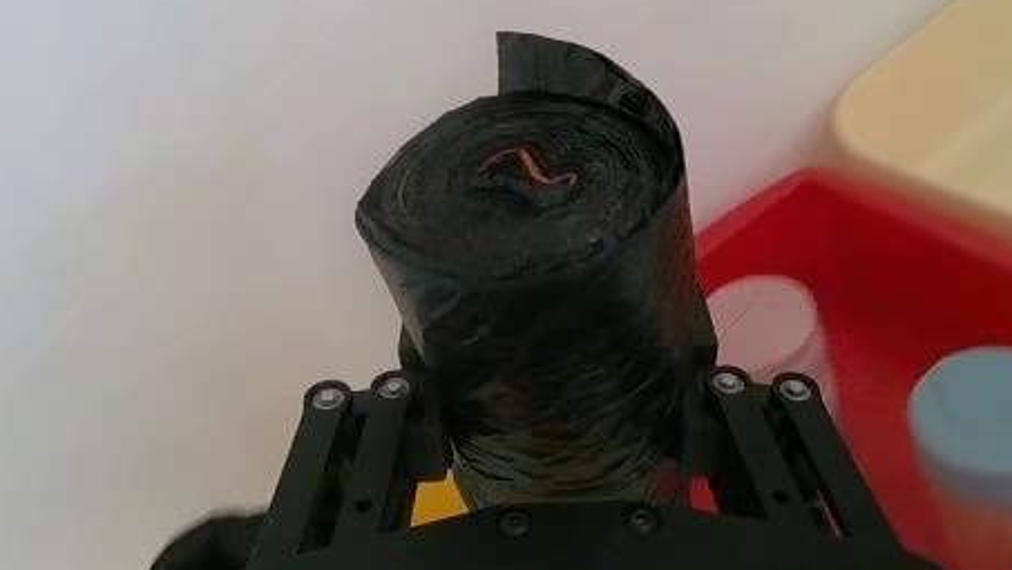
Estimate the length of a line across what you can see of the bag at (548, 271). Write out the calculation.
Physical size ≈ 5.1 cm
Endpoints: (395, 297), (692, 248)
Apparent size = √((692 − 395)² + (297 − 248)²) = 301 px
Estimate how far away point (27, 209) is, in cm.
27.8
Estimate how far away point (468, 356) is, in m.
0.146
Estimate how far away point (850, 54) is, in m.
0.461
